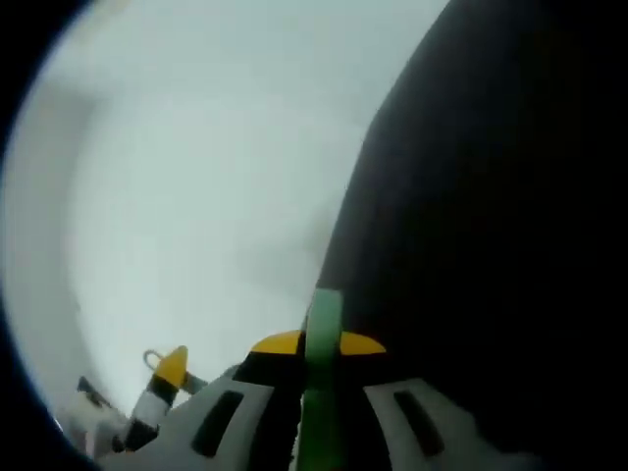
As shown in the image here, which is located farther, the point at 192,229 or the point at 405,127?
the point at 192,229

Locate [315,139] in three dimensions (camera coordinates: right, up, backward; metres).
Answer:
(-0.004, 0.301, -0.592)

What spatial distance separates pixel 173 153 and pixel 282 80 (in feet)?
1.520

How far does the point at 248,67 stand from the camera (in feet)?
1.561

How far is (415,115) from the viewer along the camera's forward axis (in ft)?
0.568

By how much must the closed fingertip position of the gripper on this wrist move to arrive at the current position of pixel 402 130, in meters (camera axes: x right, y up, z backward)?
(0.092, 0.184, -0.081)

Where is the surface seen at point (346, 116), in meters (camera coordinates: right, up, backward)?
(0.093, 0.375, -0.561)

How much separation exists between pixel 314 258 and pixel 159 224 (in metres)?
0.589

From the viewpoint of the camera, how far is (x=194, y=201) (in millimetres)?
603

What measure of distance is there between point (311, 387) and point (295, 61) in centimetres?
67.9

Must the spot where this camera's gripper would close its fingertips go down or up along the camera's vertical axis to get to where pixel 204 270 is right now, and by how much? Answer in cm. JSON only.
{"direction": "down", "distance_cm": 5.8}

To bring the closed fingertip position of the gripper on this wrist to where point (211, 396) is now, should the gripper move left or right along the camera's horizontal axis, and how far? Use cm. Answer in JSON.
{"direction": "left", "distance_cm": 4.7}

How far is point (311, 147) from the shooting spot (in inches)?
23.42

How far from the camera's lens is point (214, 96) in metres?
0.557

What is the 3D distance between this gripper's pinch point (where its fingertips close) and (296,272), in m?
0.511

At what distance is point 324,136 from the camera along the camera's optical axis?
59.2 cm

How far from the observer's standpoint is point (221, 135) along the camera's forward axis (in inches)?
22.94

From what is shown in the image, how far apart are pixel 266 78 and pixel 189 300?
2.666 ft

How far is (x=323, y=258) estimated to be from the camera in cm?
62.7

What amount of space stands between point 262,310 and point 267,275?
128 millimetres

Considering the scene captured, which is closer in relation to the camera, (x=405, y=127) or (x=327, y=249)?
(x=405, y=127)

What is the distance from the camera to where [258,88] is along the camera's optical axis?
0.531 metres

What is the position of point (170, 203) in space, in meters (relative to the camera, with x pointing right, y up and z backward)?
(-0.526, 0.120, -0.601)

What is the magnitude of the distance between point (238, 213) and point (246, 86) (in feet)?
1.440
